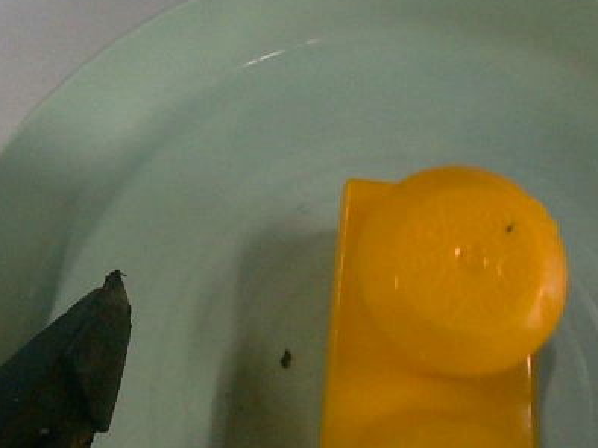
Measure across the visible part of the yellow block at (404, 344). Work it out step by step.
Actual size ≈ 2.8 cm
Edge pixels: (328, 344), (542, 344)
Size in pixels = 542 - 328 = 214 px
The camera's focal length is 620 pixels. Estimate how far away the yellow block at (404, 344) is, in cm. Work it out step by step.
Distance = focal length × actual size / size in pixels = 620 × 2.8 / 214 = 8.1 cm
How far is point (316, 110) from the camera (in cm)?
13.8
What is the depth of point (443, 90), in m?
0.140
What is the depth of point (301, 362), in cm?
12.0
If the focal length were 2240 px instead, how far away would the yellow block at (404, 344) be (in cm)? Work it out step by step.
Distance = focal length × actual size / size in pixels = 2240 × 2.8 / 214 = 29.3 cm
